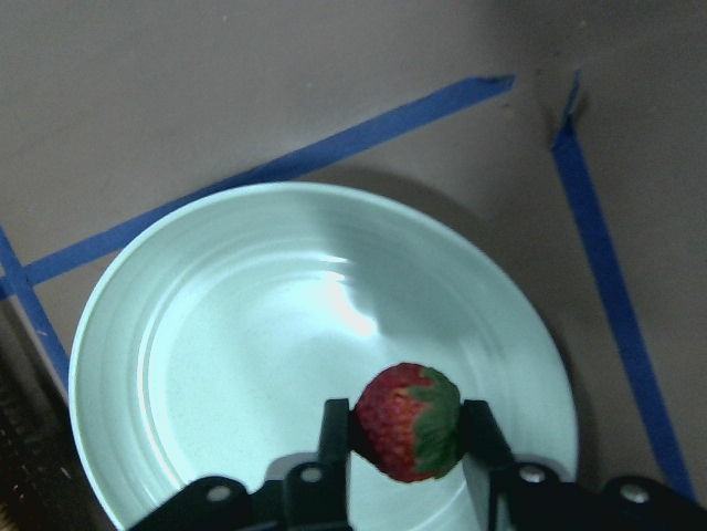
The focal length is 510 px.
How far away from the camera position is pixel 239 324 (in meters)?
0.214

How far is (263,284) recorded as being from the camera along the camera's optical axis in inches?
8.21

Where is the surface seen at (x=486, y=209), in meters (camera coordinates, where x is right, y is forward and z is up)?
(0.049, 0.194, 0.022)

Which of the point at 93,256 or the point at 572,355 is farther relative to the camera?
the point at 93,256

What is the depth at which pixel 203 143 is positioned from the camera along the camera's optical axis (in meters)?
0.205

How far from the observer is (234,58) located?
19.7 cm

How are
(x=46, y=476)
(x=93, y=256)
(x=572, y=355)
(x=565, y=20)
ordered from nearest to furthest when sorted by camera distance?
(x=565, y=20)
(x=572, y=355)
(x=93, y=256)
(x=46, y=476)

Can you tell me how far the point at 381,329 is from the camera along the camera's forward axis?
0.675ft

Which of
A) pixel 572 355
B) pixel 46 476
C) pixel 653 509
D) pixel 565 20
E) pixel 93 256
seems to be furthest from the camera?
pixel 46 476

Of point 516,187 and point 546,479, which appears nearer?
point 546,479

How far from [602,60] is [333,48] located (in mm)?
96

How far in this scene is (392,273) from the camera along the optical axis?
19.7 centimetres

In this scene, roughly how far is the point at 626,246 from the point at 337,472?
0.454 ft

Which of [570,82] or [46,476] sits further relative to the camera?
[46,476]

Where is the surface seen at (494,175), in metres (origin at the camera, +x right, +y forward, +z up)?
(0.051, 0.191, 0.034)

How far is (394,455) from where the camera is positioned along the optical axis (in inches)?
5.33

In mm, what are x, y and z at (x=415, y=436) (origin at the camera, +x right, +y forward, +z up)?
(16, 134, -44)

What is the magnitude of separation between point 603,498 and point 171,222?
0.159 metres

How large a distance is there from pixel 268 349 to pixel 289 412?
0.096 ft

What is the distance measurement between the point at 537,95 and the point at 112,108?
0.166 m

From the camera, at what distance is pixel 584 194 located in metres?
0.188

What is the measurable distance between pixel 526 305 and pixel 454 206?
0.046m

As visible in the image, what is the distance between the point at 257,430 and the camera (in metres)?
0.224
